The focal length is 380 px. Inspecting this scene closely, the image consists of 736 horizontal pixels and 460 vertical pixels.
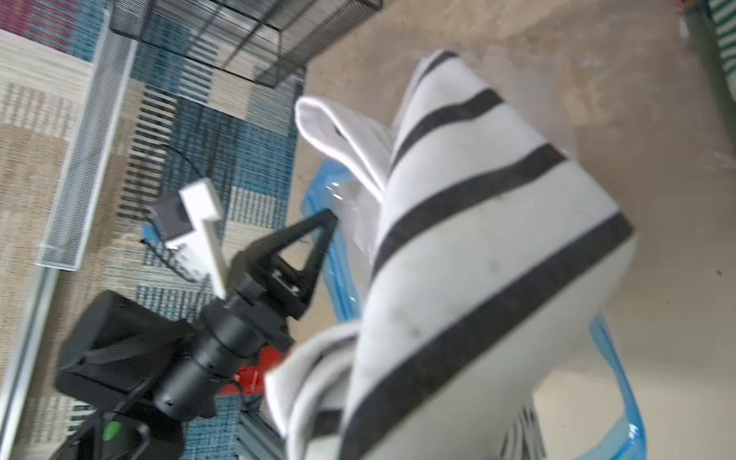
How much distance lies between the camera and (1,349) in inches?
21.58

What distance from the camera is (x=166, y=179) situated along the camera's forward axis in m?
0.708

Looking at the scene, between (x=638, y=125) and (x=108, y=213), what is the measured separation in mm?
760

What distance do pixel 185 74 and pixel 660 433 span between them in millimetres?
844

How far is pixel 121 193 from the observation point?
0.659 m

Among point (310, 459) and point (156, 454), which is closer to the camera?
point (310, 459)

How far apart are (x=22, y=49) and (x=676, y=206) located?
0.885 meters

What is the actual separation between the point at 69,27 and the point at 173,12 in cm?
18.9

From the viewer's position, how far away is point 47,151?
0.586 meters

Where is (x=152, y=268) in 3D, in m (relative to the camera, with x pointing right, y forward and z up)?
(-0.412, 0.690, -0.068)

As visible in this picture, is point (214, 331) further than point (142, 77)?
No

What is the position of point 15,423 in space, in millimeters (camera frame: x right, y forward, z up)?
(-545, 550, -278)

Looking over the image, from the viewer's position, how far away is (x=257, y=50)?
31.48 inches

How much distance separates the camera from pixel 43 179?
1.909 feet

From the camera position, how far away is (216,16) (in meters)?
0.711

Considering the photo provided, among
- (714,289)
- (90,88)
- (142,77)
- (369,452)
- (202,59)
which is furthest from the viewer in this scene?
(202,59)

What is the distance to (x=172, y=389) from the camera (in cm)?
31.1

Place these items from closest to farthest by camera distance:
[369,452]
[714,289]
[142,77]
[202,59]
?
[369,452] → [714,289] → [142,77] → [202,59]

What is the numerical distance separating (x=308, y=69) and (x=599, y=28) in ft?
1.972

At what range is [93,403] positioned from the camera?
0.933ft

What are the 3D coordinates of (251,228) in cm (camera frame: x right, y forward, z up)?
(-26.1, 82.0, 0.4)

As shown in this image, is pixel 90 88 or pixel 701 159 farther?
pixel 90 88

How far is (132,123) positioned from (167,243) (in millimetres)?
516
